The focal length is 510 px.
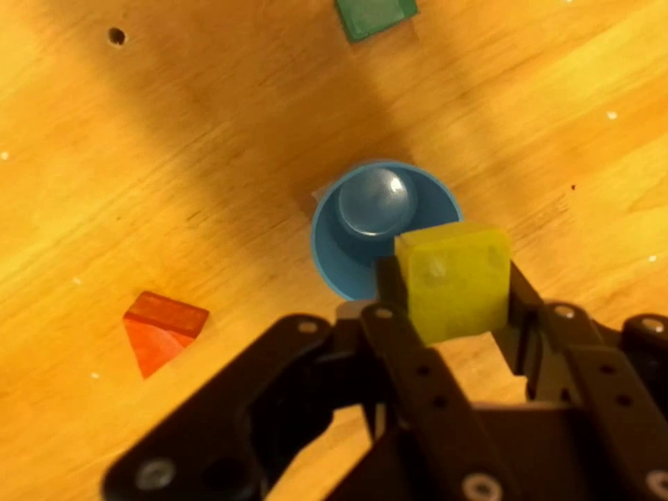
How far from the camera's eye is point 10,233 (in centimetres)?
36.9

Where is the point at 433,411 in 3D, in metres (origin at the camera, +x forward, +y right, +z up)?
(0.085, 0.017, -0.027)

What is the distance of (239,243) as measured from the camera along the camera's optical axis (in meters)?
0.370

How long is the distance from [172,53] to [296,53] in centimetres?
7.8

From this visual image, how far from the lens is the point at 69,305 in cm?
38.6

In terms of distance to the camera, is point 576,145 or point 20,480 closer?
point 576,145

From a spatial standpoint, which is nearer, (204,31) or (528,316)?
(528,316)

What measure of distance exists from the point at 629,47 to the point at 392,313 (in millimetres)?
307

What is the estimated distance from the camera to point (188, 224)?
1.200 ft

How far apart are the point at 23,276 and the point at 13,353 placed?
0.212 ft

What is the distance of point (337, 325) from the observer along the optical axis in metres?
0.129

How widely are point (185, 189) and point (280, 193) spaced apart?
6.5cm

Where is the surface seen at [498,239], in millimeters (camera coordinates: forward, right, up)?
(143, 47, 3)

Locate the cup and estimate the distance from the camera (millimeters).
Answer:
[336,244], 332 millimeters

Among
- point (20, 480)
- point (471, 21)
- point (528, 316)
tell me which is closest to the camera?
point (528, 316)

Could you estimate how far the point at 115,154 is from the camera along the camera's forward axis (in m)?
0.351

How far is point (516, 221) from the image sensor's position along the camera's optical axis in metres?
0.362

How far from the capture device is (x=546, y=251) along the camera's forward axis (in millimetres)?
369

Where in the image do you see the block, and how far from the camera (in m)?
[456,282], 0.142 m
